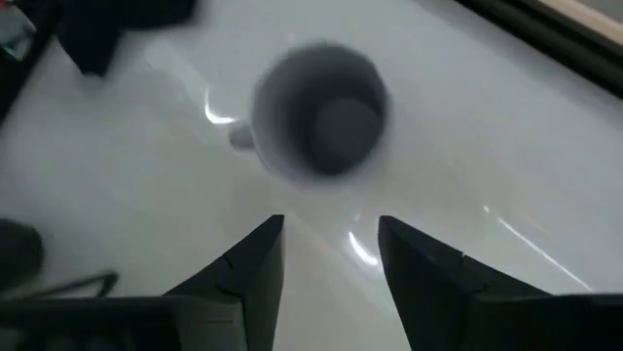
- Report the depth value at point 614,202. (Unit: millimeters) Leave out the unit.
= 224
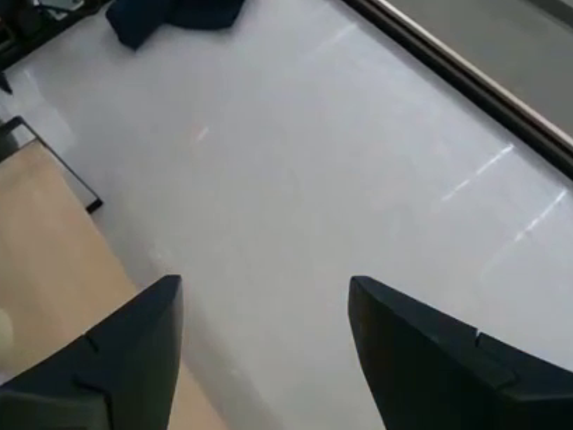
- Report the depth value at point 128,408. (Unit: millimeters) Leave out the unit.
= 64
